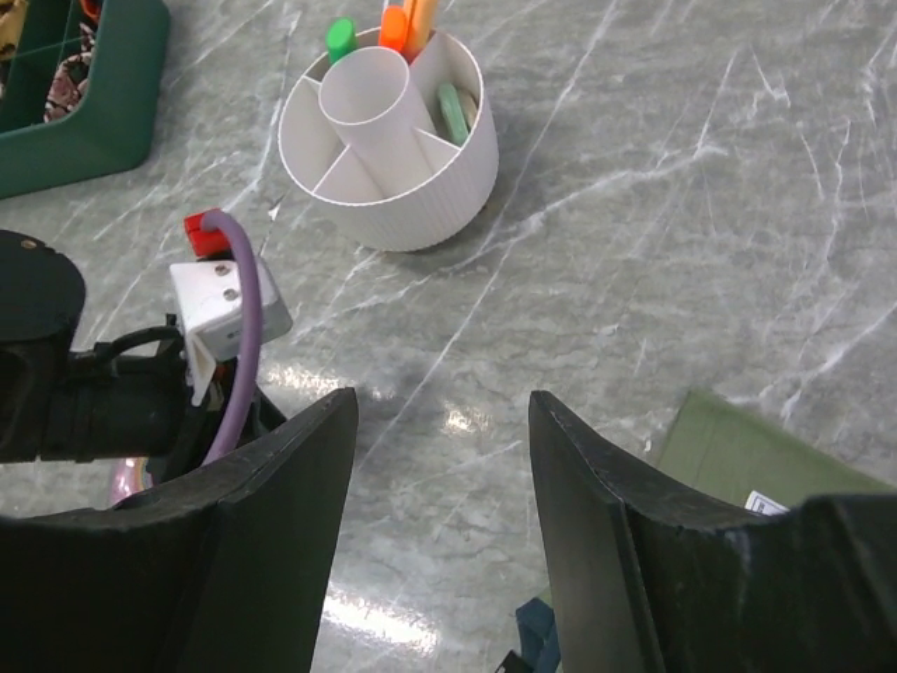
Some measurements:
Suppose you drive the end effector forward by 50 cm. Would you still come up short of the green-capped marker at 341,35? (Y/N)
N
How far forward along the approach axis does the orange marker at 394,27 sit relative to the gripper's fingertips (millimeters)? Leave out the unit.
303
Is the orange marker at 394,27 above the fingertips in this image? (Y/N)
Y
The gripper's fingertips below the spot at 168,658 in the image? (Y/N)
N
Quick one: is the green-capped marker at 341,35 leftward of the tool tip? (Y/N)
Y
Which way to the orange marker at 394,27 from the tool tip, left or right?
left
